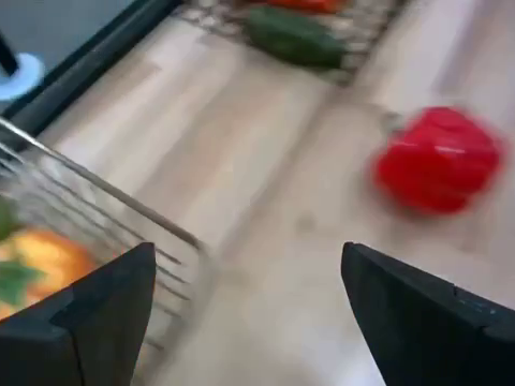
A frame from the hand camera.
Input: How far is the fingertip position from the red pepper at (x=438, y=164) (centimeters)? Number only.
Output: 20.4
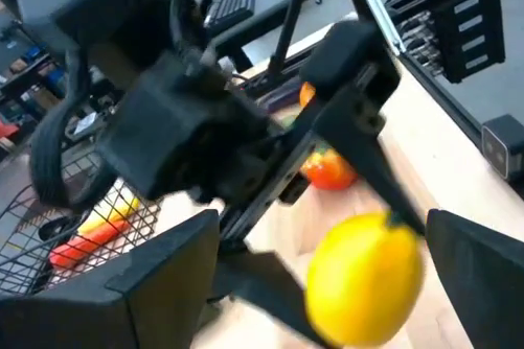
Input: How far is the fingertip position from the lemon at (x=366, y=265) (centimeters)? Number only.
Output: 4.0
